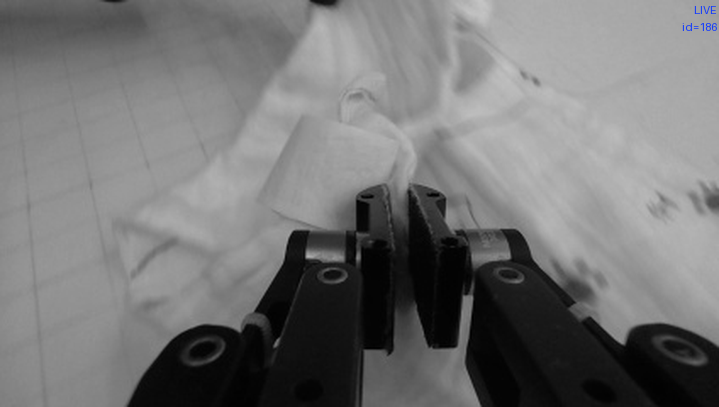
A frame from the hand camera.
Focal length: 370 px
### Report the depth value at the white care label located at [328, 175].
Around 143 mm.

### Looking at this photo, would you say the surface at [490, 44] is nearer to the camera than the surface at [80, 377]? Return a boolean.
False

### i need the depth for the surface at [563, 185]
Around 165 mm.

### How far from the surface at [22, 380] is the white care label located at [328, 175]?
119 mm or so.

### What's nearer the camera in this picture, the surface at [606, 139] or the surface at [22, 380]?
The nearer one is the surface at [22, 380].

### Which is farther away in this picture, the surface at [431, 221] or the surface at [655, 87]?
Looks like the surface at [655, 87].

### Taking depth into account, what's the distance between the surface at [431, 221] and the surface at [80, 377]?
About 122 mm apart.

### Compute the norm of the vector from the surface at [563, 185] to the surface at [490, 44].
~105 mm

